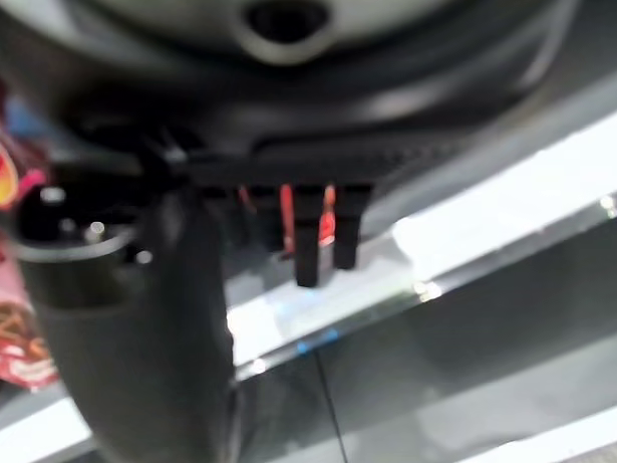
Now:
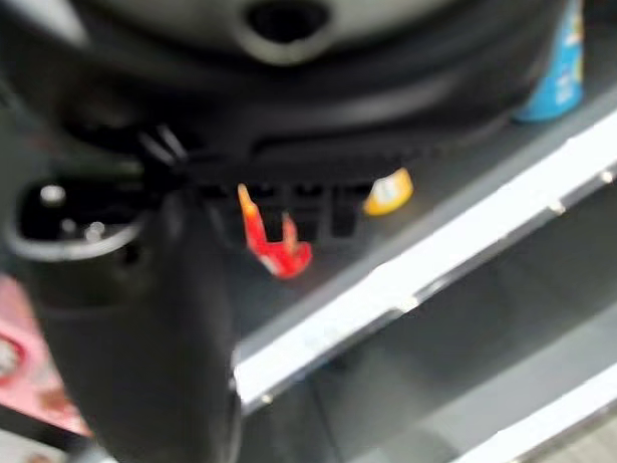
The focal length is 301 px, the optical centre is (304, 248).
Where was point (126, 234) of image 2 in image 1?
on the gripper
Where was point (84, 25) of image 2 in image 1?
on the gripper
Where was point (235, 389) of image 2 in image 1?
on the gripper
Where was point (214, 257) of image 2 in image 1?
on the gripper
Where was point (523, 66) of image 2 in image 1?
on the gripper
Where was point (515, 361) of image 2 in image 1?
[574, 347]
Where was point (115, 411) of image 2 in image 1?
on the gripper
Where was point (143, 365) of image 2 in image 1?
on the gripper
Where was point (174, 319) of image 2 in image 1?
on the gripper
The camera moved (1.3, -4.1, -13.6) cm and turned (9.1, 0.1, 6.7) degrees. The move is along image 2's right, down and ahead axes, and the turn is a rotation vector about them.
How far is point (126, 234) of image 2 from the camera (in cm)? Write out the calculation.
Match in image 1: it moves with the camera, so can't triangulate
Estimated depth ~ 5.2 cm
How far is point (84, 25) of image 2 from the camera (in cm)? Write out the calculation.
Match in image 1: it moves with the camera, so can't triangulate
Estimated depth ~ 3.7 cm
